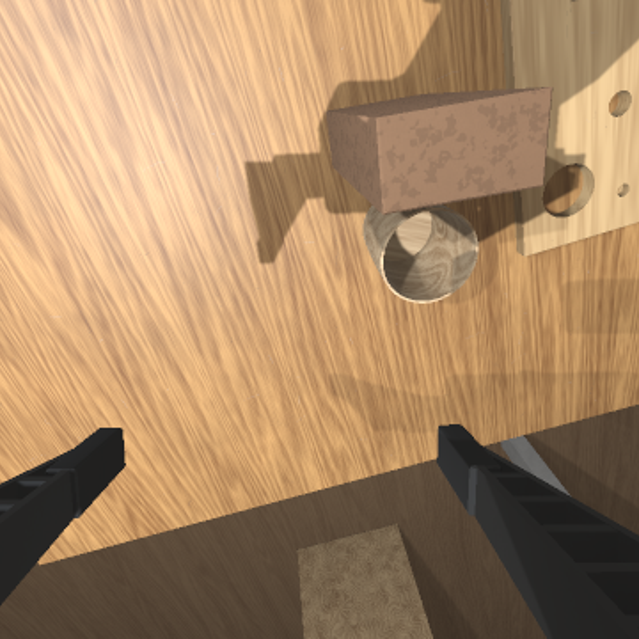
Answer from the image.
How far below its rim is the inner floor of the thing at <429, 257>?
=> about 5.7 centimeters
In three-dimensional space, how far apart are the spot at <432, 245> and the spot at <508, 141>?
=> about 13.2 centimeters
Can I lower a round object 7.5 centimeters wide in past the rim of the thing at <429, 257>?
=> no
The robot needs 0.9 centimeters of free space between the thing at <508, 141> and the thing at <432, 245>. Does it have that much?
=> yes
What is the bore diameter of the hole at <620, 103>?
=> about 1.3 centimeters
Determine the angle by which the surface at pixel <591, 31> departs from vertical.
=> about 90 degrees
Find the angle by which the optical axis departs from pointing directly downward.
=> about 27 degrees
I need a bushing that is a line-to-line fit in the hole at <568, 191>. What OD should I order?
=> about 3.2 centimeters
